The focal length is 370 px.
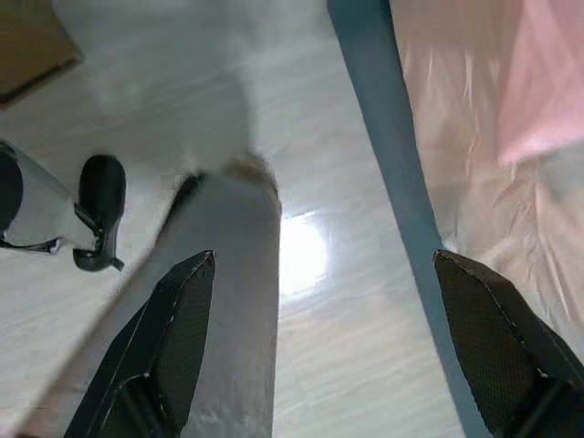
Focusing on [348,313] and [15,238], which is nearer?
[15,238]

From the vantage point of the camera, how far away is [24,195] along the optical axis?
1.037 ft

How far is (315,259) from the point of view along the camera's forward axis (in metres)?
0.677

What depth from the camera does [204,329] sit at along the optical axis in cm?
9.9

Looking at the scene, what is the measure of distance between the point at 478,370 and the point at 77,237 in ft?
1.735

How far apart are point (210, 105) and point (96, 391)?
23.12 inches

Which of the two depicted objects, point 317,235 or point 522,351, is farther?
point 317,235

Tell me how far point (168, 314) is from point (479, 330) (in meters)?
0.071

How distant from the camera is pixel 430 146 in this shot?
403 millimetres

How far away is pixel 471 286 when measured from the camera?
9.1cm

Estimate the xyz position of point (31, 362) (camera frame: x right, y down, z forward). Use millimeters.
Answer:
(-469, 270, 658)

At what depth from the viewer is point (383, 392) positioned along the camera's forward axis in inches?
29.21

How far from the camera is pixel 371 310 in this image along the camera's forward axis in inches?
28.26

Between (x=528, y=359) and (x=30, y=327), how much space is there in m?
0.793

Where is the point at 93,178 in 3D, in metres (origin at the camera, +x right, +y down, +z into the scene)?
(-0.333, -0.056, 0.612)

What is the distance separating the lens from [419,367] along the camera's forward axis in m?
0.727

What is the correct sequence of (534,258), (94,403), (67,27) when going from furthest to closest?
(67,27) > (534,258) > (94,403)

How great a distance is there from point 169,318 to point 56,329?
0.719 metres

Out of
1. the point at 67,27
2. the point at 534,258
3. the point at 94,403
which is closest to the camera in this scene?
the point at 94,403

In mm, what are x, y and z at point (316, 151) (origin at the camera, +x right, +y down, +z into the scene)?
(39, -103, 632)

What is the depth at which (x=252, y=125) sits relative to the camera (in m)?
0.617

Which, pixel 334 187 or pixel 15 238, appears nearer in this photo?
pixel 15 238

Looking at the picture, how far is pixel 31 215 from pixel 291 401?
59.2 centimetres
